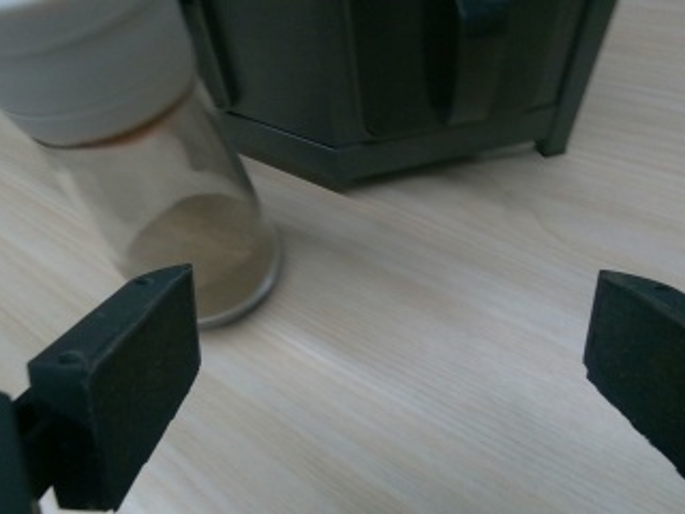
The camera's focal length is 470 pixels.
Length of the straight line joining the point at (281, 407) and the point at (469, 467)? Answer in cm. Tell me briefly.
=> approx 7.1 cm
distance camera the point at (613, 245)
Answer in cm. Tell me briefly.
=> That's 20.5 cm.
What is the distance between the camera and the point at (506, 283)? Answer in cm. Tell me briefly.
=> The depth is 19.9 cm.
How much depth separates the point at (585, 459) from the point at (540, 168)? Answer in cm. Tell me briefly.
=> Close to 8.7 cm.
What depth would a depth sensor at the camera report for the point at (499, 148)? Answer in cm. Tell me briefly.
=> I'd estimate 25.7 cm.
Distance between the point at (540, 168) and the point at (506, 283) please
Answer in cm. Tell me briefly.
=> It comes to 7.9 cm.
Please determine how far apart the point at (499, 148) and the point at (613, 245) are. Answer in cm. Tell me briefly.
=> roughly 8.2 cm
Is the separation between the point at (469, 467) and the camera under 10 cm?
=> no
